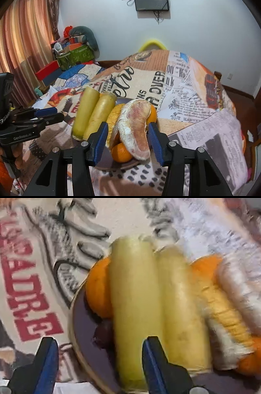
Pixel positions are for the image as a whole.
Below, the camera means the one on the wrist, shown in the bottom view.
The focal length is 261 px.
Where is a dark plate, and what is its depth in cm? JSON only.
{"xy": [78, 327], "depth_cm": 20.9}
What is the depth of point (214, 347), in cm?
19.6
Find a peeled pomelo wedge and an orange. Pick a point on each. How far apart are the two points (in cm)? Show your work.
Peeled pomelo wedge: at (245, 289), depth ~ 19.2 cm
Orange: at (99, 287), depth ~ 21.2 cm
Difference in the image plane ~ 12.0 cm
Depth difference = 21.2 - 19.2 = 2.0 cm
Straight-line distance = sqrt(difference in the image plane**2 + depth difference**2) = sqrt(12.0**2 + 2.0**2) = 12.2 cm
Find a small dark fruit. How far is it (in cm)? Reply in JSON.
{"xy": [103, 329], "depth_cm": 20.8}
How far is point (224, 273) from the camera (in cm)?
20.8
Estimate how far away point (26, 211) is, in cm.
38.0
